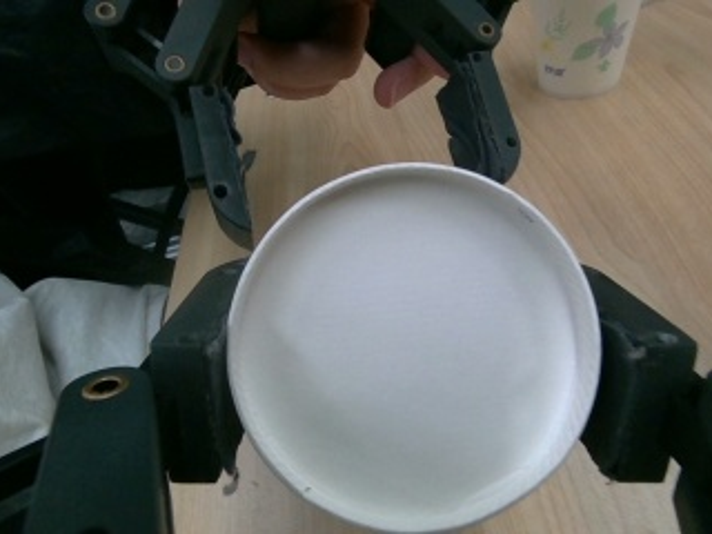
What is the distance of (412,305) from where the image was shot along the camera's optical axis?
75mm

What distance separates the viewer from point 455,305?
75 mm

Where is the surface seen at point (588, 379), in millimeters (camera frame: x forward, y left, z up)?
(71, -35, -17)

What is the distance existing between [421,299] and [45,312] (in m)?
0.323

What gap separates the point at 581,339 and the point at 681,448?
2.0cm

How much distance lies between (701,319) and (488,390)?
0.182 metres

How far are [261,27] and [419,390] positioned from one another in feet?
0.532

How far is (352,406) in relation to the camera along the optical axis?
0.074 meters

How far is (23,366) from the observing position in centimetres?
25.5

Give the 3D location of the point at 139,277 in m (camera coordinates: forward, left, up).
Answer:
(0.394, 0.176, -0.008)

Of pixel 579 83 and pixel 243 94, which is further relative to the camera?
pixel 243 94

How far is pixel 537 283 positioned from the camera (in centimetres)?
7.6

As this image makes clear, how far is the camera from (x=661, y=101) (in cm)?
29.8

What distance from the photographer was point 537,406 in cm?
7.3

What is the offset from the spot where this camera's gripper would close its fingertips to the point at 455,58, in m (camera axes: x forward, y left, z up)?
(0.032, -0.020, 0.069)

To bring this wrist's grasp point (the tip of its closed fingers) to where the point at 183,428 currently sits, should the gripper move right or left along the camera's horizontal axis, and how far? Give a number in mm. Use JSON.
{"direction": "left", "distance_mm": 34}

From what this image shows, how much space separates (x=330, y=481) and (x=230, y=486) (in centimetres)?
16.3

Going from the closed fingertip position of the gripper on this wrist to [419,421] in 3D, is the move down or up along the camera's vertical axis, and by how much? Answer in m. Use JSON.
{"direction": "down", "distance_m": 0.017}

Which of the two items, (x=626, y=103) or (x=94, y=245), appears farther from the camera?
(x=94, y=245)

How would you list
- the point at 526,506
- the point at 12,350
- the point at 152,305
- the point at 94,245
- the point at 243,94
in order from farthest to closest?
the point at 243,94 > the point at 94,245 > the point at 152,305 > the point at 12,350 > the point at 526,506

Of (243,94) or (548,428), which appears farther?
(243,94)

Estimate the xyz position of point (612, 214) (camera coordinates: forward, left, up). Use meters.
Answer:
(0.252, -0.135, 0.027)

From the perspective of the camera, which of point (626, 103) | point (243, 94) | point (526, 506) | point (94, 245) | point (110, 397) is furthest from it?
point (243, 94)

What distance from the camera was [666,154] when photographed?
269 millimetres

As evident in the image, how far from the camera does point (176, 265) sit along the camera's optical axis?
0.325 metres

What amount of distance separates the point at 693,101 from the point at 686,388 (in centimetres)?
29.8

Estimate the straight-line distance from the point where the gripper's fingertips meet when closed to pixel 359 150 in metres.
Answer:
0.255
